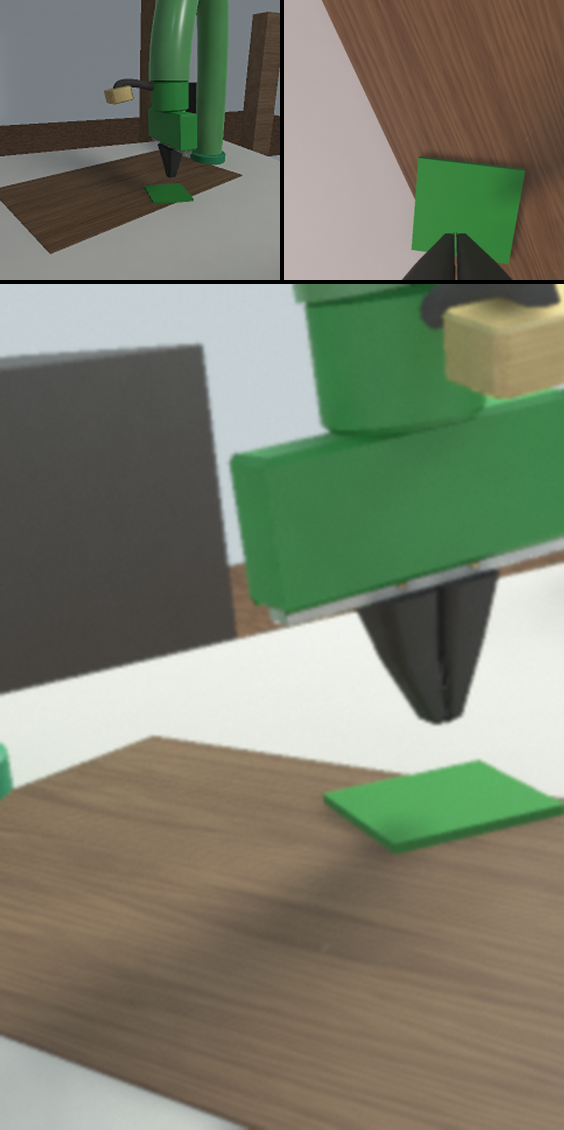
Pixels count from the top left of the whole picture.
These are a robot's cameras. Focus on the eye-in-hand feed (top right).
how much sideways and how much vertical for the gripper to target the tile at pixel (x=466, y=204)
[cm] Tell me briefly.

The move is 0.9 centimetres to the right and 1.1 centimetres up.

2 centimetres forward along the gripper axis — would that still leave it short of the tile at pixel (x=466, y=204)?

Yes

